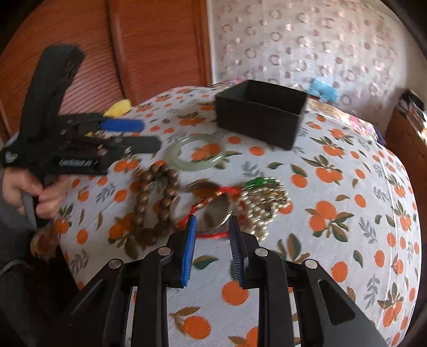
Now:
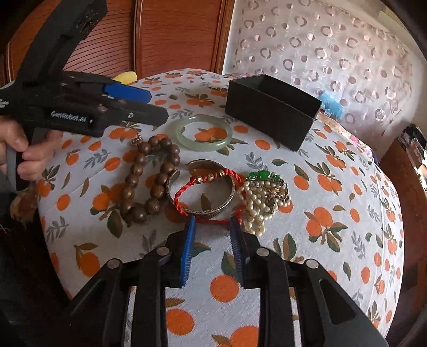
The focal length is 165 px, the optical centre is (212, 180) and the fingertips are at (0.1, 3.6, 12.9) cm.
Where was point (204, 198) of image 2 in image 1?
[206, 216]
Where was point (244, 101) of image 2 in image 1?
[231, 113]
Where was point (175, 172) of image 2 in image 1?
[176, 197]
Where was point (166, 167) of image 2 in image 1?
[168, 192]
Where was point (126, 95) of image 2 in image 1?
[121, 128]
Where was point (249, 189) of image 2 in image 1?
[247, 198]
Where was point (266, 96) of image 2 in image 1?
[250, 103]
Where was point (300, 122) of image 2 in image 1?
[288, 121]
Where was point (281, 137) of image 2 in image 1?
[273, 140]
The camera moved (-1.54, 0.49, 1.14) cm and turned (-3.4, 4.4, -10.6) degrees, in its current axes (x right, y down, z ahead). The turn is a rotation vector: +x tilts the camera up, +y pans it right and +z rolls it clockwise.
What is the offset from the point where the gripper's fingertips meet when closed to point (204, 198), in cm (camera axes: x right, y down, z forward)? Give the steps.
Same point in image 1: (206, 216)
Lens distortion: small
Corrected for the turn = (206, 216) rotated by (3.4, -4.4, 10.6) degrees = (188, 203)
Parallax in x = 188 - 204 = -16 px
Pixels from centre = 188 - 212 = -24 px
Depth = (focal length * move right - pixels from centre * move ahead) / parallax = (165 * (-1.54) - (-24) * 1.14) / (-16) = (-254.1 - (-27.36)) / (-16) = -226.74 / (-16) = 14.2 cm
Right of the camera = (x - centre x) * depth / focal length = (204 - 212) * 14.2 / 165 = -0.7 cm
Down from the camera = (y - centre y) * depth / focal length = (198 - 180) * 14.2 / 165 = 1.5 cm
From the fingertips = (right, down, depth) - fingertips = (-0.7, 1.5, 14.2) - (0.1, 3.6, 12.9) = (-0.8, -2.1, 1.3) cm
Between the fingers? no
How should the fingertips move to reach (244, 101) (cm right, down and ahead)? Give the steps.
Same point in image 1: (231, 113)
Lens distortion: too large to triangulate
Depth ~ 20.9 cm
Right of the camera ~ 4.4 cm
Down from the camera ~ -11.0 cm
From the fingertips = (right, down, depth) - fingertips = (4.4, -11.0, 20.9) - (0.1, 3.6, 12.9) = (4.3, -14.6, 8.0) cm
Between the fingers? no
